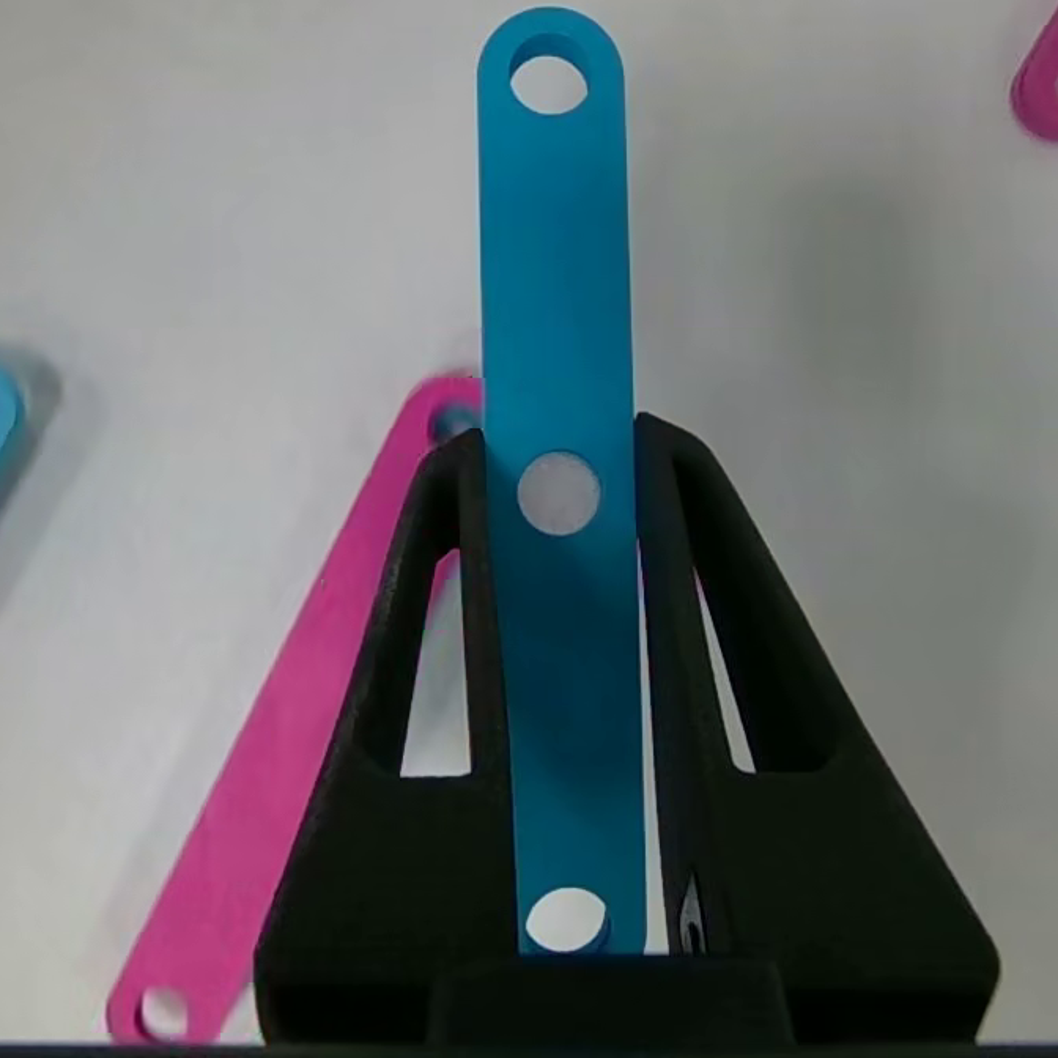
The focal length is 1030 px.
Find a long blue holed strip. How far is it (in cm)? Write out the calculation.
Pixel: (553, 155)
Edge pixels: (547, 8), (572, 886)
Size in the image = √((572 - 547)² + (886 - 8)²) = 878 px
Actual size ≈ 11.1 cm
Depth = focal length · actual size / size in the image = 1030 · 11.1 / 878 = 13.0 cm
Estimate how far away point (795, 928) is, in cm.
7.3
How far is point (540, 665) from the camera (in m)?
0.128
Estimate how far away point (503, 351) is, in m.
0.129
